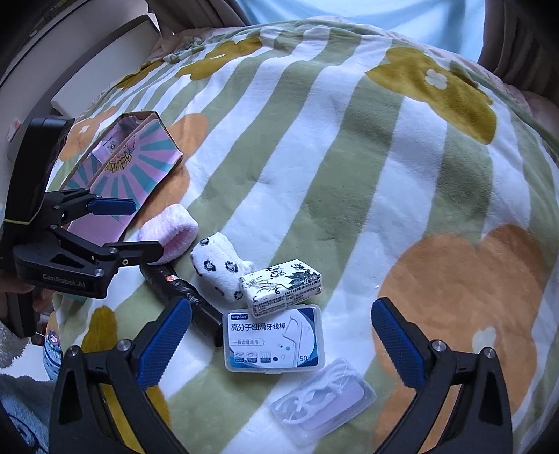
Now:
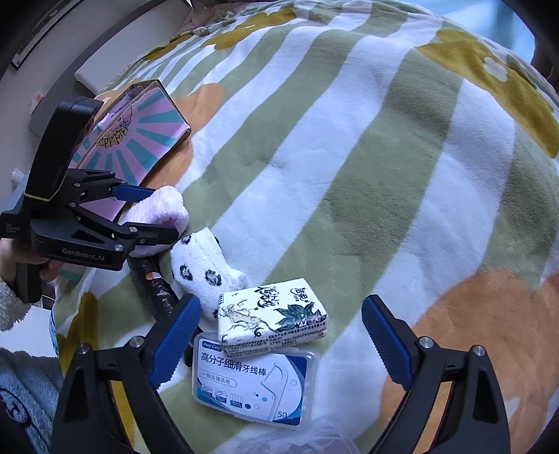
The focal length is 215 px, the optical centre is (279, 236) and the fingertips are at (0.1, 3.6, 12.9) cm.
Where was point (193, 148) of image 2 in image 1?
[188, 172]
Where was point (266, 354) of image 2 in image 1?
[283, 310]
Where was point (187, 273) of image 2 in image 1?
[211, 266]
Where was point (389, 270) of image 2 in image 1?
[357, 245]
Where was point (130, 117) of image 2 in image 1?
[133, 145]
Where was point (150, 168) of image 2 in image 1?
[151, 191]
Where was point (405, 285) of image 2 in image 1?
[370, 254]
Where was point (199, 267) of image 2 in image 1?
[220, 260]
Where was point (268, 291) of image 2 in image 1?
[275, 269]
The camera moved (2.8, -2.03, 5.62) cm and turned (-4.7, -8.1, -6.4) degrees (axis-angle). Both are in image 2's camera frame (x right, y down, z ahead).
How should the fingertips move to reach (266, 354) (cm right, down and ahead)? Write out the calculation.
Same point in image 1: (283, 310)
Lens distortion: too large to triangulate
Depth by eye ≈ 11.2 cm
Right of the camera ≈ -0.8 cm
Down from the camera ≈ 6.9 cm
From the fingertips = (right, down, depth) - fingertips = (-0.8, 6.9, 11.2) - (0.1, 3.6, 12.9) = (-0.9, 3.3, -1.7) cm
Would the fingertips close on that exact spot? no
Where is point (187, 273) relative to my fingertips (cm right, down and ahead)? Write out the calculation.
Same point in image 1: (211, 266)
Lens distortion: small
With the camera's turn undone = (211, 266) rotated by (4.7, 8.1, 6.4) degrees = (242, 242)
Shift in x = 242 - 187 = 55 px
Pixels from centre = 242 - 279 = -37 px
Depth = (focal length · move right - pixels from centre · move ahead) / shift = (215 · 2.8 - (-37) · 5.62) / 55 = (602 - (-207.94)) / 55 = 809.94 / 55 = 14.7 cm
Right of the camera ≈ -6.8 cm
Down from the camera ≈ 2.7 cm
From the fingertips = (right, down, depth) - fingertips = (-6.8, 2.7, 14.7) - (0.1, 3.6, 12.9) = (-6.9, -0.9, 1.8) cm
Would the fingertips close on that exact spot? no
